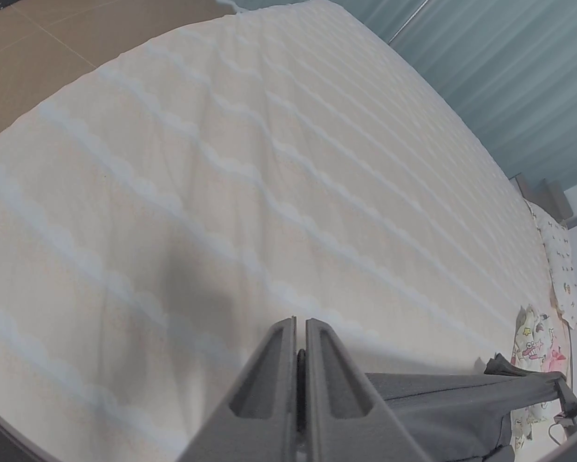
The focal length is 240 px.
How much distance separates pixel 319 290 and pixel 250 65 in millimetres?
326

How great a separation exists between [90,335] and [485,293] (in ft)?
1.99

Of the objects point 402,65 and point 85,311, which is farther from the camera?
point 402,65

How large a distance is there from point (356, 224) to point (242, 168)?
0.496 ft

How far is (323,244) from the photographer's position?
258 millimetres

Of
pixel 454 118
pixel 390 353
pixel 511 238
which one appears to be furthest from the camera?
pixel 454 118

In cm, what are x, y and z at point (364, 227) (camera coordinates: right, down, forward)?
(9.6, -0.3, 29.8)

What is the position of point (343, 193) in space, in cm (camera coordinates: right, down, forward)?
(7.1, -4.7, 30.3)

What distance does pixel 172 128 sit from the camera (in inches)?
8.48

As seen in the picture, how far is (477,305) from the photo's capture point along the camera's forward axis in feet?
1.24

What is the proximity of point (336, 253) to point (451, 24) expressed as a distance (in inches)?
55.85

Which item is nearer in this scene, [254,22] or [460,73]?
[254,22]

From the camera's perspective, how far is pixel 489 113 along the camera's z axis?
1.07 metres

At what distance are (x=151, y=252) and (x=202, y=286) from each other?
4.7 cm

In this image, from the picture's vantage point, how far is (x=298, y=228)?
0.822 ft

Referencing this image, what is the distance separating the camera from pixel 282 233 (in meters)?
0.24

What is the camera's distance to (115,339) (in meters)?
0.14

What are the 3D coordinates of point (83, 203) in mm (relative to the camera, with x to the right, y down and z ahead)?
(-162, -17, 157)

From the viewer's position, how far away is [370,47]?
2.110 ft

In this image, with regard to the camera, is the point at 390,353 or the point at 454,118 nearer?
the point at 390,353

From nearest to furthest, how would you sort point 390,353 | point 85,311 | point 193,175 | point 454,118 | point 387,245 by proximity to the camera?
point 85,311 → point 193,175 → point 390,353 → point 387,245 → point 454,118

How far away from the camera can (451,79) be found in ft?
3.37

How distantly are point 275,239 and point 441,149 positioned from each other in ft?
1.91
